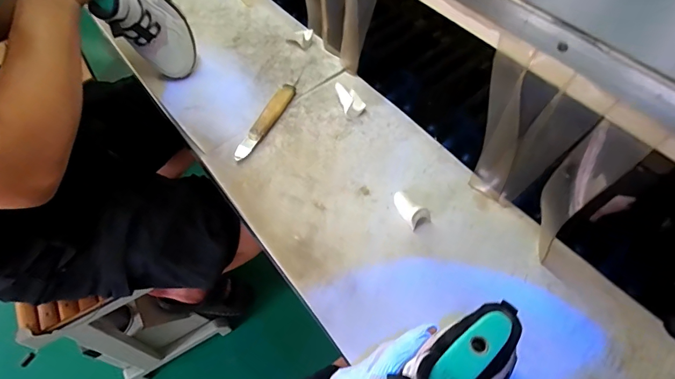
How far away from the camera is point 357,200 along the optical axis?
1.857 feet

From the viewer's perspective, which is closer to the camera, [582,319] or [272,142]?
[582,319]

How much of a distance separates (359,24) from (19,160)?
1.542 feet

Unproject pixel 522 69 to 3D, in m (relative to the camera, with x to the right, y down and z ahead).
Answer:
(0.191, -0.124, 0.419)

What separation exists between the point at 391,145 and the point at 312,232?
185 mm

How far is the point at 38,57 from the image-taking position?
0.49m

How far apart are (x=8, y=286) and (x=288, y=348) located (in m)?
0.77

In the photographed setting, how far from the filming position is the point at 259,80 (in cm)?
71.5

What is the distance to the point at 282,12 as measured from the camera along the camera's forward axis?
81.0 centimetres

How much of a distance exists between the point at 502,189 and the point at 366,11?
321 mm

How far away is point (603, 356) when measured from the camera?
1.452ft

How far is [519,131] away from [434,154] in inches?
5.57

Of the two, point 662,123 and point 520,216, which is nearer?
point 662,123

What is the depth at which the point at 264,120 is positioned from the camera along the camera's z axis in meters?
0.65

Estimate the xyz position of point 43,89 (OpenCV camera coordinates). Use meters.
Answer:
(-0.334, -0.114, 0.462)

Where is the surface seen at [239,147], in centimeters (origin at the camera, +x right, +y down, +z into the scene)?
(-14.9, -6.4, 62.1)

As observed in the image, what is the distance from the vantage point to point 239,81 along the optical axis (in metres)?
0.72

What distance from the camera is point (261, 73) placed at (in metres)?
0.73

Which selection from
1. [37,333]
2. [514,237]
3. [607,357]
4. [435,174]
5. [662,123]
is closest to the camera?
[662,123]

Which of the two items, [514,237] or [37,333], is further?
[37,333]

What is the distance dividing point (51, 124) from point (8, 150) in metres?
0.05

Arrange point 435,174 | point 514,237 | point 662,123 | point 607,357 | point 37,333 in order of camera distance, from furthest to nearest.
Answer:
point 37,333, point 435,174, point 514,237, point 607,357, point 662,123

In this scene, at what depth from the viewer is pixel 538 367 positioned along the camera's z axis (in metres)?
0.44
